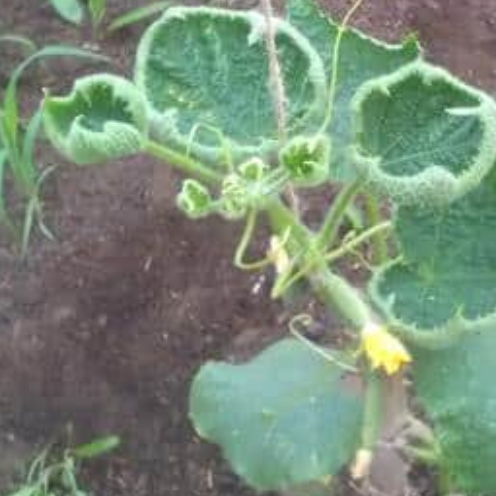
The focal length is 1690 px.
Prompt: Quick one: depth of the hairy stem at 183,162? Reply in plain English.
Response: 86.6 cm from the camera.

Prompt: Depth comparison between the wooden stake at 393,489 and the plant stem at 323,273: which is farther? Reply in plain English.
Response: Looks like the wooden stake.

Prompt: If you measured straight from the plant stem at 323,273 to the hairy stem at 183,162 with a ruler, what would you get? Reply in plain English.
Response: Straight line: 10.1 cm.

